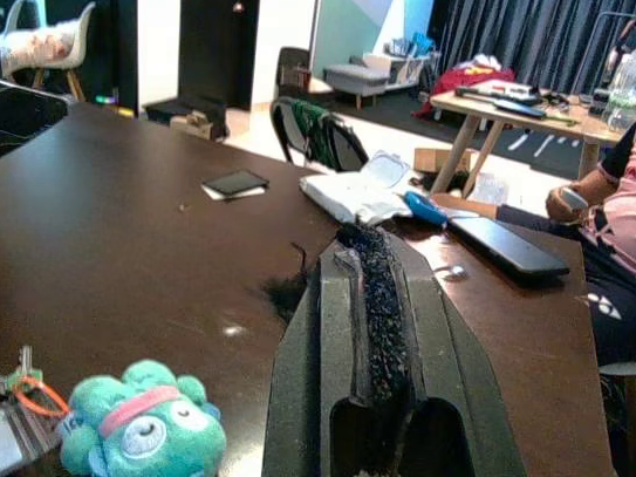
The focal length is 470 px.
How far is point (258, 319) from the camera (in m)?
0.416
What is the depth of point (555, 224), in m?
1.013
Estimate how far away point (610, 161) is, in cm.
104.5
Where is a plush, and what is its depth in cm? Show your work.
Location: (148, 424)
Edge pixels: (67, 418), (218, 418)
Size in the image = 218 − 67 = 151 px
Real size ≈ 8.6 cm
Depth = focal length × real size ÷ size in the image = 470 × 8.6 ÷ 151 = 26.8 cm
